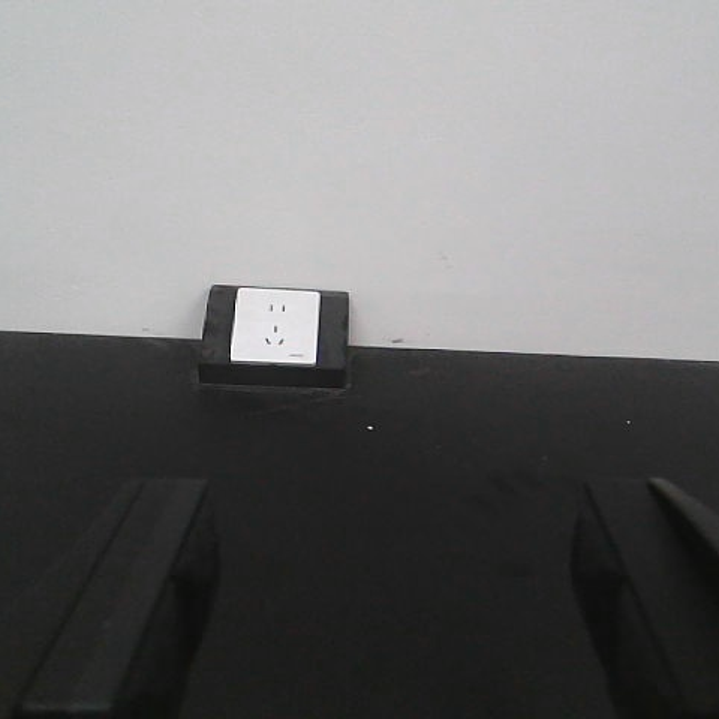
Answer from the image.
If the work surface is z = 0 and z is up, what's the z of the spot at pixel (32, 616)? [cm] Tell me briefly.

Its height is 34.2 centimeters.

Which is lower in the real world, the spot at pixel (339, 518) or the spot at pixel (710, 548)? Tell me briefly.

It's the spot at pixel (339, 518).

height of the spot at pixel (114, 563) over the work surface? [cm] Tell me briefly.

It's 34.0 centimeters up.

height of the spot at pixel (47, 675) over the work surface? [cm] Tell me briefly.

Its height is 34.6 centimeters.

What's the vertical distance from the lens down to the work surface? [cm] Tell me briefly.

The camera is at 41.1 centimeters.

